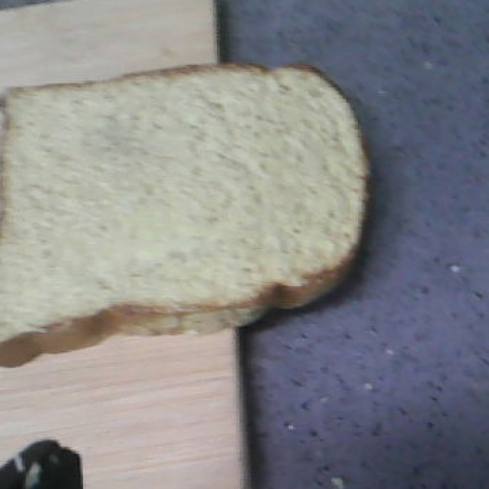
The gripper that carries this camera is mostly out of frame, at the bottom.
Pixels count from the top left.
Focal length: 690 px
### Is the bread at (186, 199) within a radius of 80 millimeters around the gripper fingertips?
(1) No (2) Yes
(1) No

